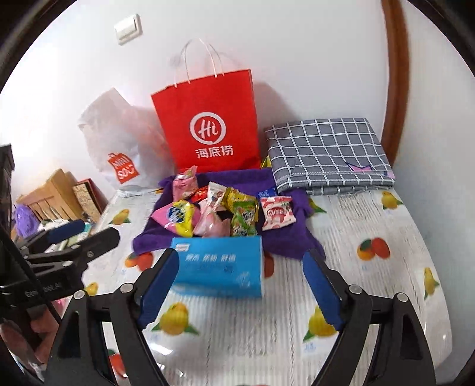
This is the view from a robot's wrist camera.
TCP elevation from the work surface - 183 mm.
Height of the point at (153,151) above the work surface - 125 mm.
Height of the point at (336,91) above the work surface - 203 mm.
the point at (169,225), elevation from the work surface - 46 mm.
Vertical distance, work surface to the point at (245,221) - 48 mm.
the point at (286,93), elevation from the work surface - 192 mm.
